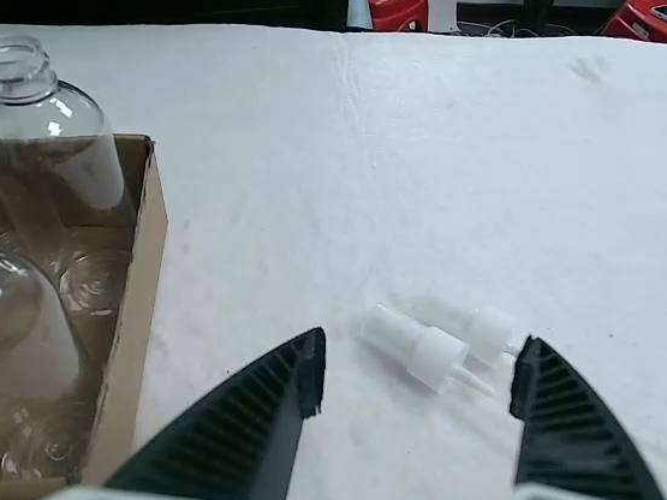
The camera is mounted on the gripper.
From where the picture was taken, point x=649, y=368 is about 23.5 centimeters away.
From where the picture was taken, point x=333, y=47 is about 39.8 centimeters away.
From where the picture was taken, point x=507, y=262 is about 27.0 centimeters away.
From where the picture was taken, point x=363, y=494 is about 19.3 centimeters away.
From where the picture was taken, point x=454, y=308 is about 24.6 centimeters away.
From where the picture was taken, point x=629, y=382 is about 23.0 centimeters away.
